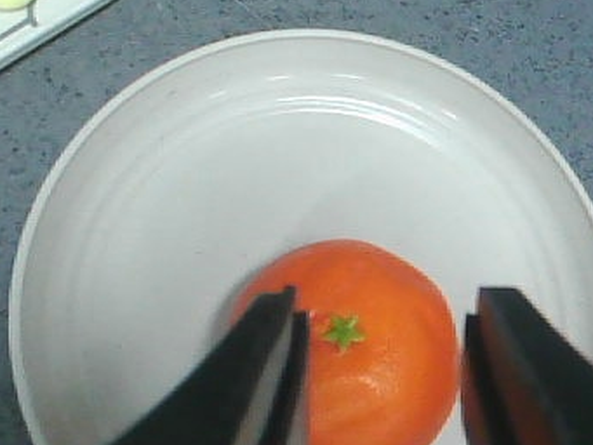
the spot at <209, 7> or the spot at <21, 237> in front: the spot at <21, 237>
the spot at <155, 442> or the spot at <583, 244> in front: the spot at <155, 442>
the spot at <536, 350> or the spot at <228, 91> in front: the spot at <536, 350>
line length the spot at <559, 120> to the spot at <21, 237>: 21.3cm
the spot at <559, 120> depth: 35.0cm
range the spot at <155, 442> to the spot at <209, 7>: 28.8cm
